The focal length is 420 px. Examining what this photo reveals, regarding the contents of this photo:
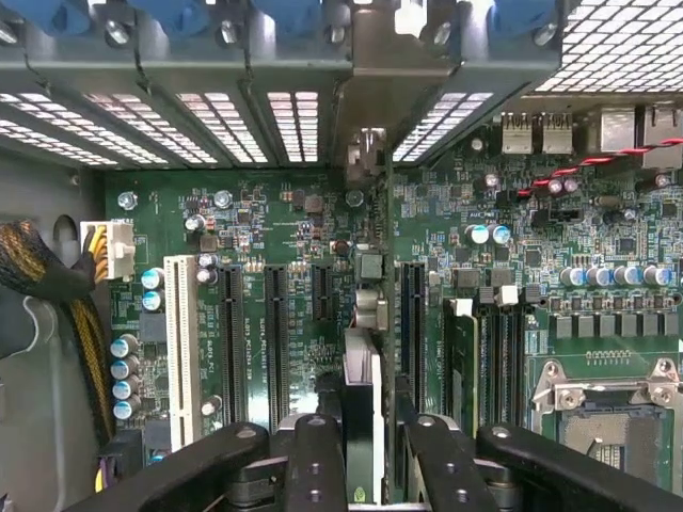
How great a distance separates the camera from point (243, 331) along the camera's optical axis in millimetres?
188

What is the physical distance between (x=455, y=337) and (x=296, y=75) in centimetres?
13.6

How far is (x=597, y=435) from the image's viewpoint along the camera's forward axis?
0.198 m

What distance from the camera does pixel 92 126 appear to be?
0.380 ft

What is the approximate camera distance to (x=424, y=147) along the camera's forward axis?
0.153 m

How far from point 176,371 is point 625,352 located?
20.7cm

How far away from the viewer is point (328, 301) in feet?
0.613

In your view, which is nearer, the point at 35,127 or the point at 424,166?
the point at 35,127

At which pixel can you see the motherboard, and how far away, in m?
[287,224], 0.189 m

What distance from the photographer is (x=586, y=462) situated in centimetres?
8.9

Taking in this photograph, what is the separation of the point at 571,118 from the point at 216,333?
0.587 feet

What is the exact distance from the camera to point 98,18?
0.249ft

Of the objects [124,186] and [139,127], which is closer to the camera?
[139,127]

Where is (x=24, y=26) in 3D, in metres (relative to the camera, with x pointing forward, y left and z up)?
(0.076, 0.058, 0.043)

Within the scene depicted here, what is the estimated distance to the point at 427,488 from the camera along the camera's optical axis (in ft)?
0.260

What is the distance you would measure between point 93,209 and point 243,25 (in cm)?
14.1

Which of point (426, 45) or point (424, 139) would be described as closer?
point (426, 45)

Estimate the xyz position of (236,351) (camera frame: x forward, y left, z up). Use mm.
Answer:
(188, 47, -41)
